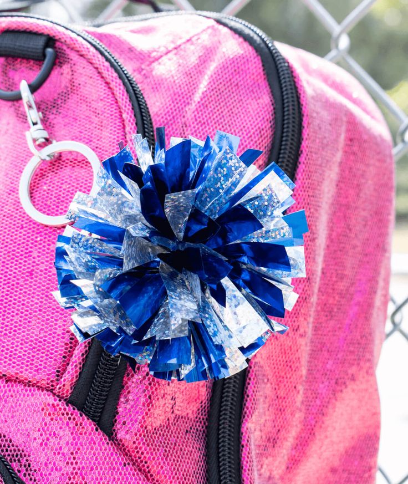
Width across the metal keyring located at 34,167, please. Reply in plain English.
The width across the metal keyring located at 34,167 works out to 33 mm.
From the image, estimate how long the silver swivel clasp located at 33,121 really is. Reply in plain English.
The true length of the silver swivel clasp located at 33,121, not its pixel size, is 32 mm.
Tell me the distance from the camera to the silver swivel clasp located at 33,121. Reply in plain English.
The camera sees the silver swivel clasp located at 33,121 at a depth of 343 mm.
